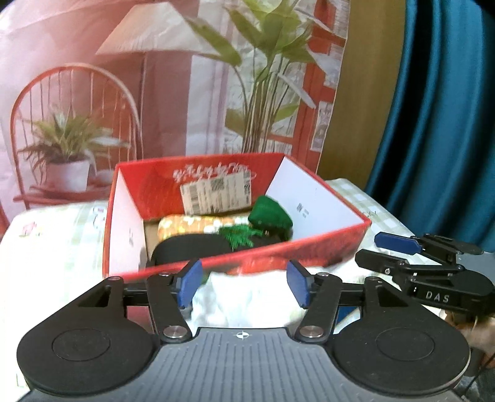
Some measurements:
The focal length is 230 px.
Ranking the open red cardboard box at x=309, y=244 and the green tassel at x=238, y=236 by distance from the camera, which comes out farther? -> The green tassel.
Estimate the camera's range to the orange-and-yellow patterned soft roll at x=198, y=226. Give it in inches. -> 14.4 in.
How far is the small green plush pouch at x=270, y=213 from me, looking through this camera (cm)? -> 34.0 cm.
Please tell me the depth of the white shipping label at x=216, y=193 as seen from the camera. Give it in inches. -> 15.8 in.
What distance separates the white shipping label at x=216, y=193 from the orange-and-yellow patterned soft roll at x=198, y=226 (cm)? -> 7.0 cm.
